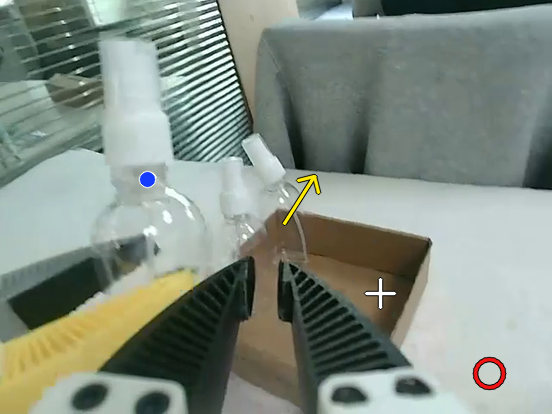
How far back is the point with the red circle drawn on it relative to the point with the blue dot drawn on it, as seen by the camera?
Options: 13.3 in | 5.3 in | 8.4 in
5.3 in
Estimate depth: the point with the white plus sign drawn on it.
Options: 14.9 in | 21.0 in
14.9 in
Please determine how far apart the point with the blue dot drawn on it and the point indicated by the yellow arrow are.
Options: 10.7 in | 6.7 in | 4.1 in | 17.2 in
17.2 in
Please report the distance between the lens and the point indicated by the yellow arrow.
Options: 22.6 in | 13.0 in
22.6 in
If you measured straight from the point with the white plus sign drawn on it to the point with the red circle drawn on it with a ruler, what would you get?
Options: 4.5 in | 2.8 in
4.5 in
